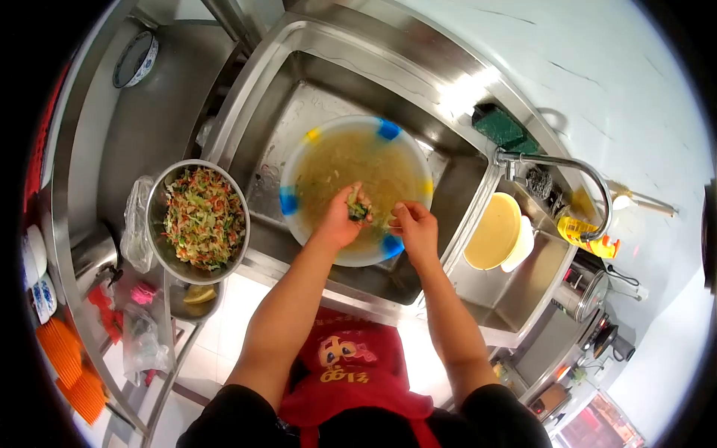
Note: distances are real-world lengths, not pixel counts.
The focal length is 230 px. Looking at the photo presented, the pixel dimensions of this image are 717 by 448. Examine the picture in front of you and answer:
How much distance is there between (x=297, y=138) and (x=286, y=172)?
0.140 metres

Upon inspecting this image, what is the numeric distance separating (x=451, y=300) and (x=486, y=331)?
422 mm

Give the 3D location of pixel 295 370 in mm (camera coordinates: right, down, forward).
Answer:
(-168, 296, 423)

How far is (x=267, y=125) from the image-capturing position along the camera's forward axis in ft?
1.615

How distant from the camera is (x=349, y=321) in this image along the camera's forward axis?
0.606 m

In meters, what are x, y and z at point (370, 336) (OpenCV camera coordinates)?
(-0.002, 0.256, 0.546)

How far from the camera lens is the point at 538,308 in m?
0.686

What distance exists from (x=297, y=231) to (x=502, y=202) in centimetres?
58.7

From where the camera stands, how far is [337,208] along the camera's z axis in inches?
15.45

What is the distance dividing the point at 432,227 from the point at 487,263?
0.488 m

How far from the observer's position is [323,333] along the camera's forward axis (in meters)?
0.534

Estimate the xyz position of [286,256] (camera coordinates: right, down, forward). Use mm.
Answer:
(-199, 48, 517)

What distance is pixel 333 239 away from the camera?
391mm

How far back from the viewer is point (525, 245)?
0.744 meters

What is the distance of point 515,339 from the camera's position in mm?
682

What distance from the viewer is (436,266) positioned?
0.390 metres
